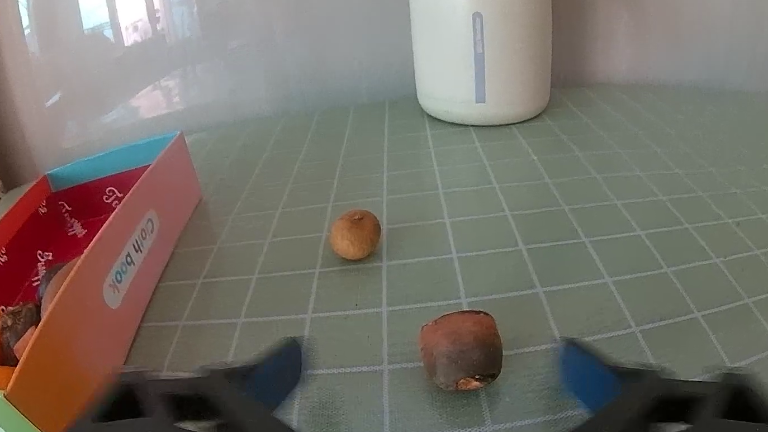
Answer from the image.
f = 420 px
Input: What does the tan round fruit at (354,237) measure across? Use millimeters. A rough figure will do.
Output: Roughly 26 mm
Input: Between the tan round fruit at (354,237) and the dark brown fruit at (463,343), which is nearer the lens?
Output: The dark brown fruit
